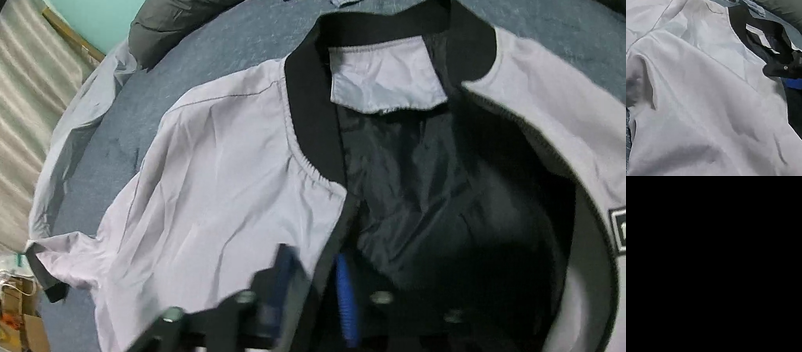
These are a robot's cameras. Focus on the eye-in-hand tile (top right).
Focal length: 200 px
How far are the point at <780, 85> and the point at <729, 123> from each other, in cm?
17.7 centimetres
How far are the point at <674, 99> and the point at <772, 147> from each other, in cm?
9.1 centimetres
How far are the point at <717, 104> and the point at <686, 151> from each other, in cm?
5.2 centimetres
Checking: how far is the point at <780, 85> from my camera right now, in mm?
309 millimetres
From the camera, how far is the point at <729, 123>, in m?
0.163 metres
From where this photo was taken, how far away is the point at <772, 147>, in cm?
16.3 centimetres
